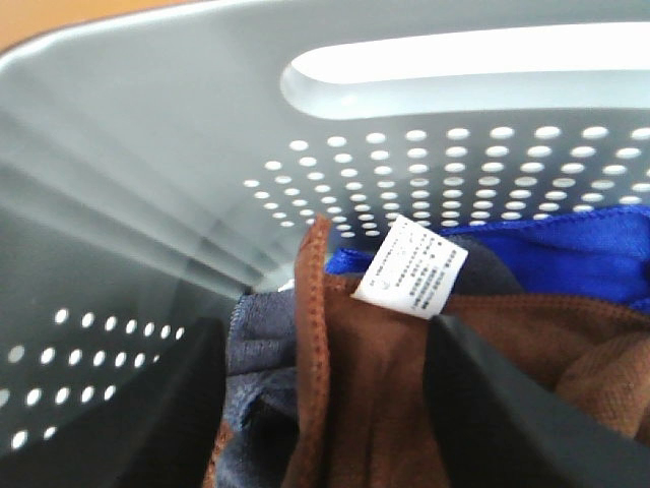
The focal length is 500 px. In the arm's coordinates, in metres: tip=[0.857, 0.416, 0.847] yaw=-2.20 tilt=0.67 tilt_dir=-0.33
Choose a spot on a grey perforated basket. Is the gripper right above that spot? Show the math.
Grey perforated basket: at (153, 154)
Where the gripper would land: (328, 354)
Offset right in the image: about -0.042 m
Offset up in the image: about 0.050 m
Image right, in the arm's axes = (cos(yaw), sin(yaw)) = (cos(-2.20), sin(-2.20)) = (-0.589, -0.808)
Image up, in the arm's axes = (-sin(yaw), cos(yaw)) = (0.808, -0.589)
Move = offset right * image right + offset up * image up = -0.042 * (-0.589, -0.808) + 0.050 * (0.808, -0.589) = (0.065, 0.004) m
New position = tip + move = (0.857, 0.416) + (0.065, 0.004) = (0.922, 0.420) m
Length of the move = sqrt(0.065^2 + 0.004^2) = 0.065 m
Lined up (within 0.02 m)? 0.065 >= 0.02, so no
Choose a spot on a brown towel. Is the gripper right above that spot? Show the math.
Brown towel: at (376, 386)
Where the gripper would land: (328, 354)
Offset right in the image: about 0.010 m
Offset up in the image: about -0.009 m
Image right, in the arm's axes = (cos(yaw), sin(yaw)) = (cos(-2.20), sin(-2.20)) = (-0.589, -0.808)
Image up, in the arm's axes = (-sin(yaw), cos(yaw)) = (0.808, -0.589)
Move = offset right * image right + offset up * image up = 0.010 * (-0.589, -0.808) + (-0.009) * (0.808, -0.589) = (-0.013, -0.003) m
New position = tip + move = (0.857, 0.416) + (-0.013, -0.003) = (0.844, 0.413) m
Length of the move = sqrt((-0.013)^2 + (-0.003)^2) = 0.013 m
Lined up (within 0.02 m)? 0.013 < 0.02, so yes
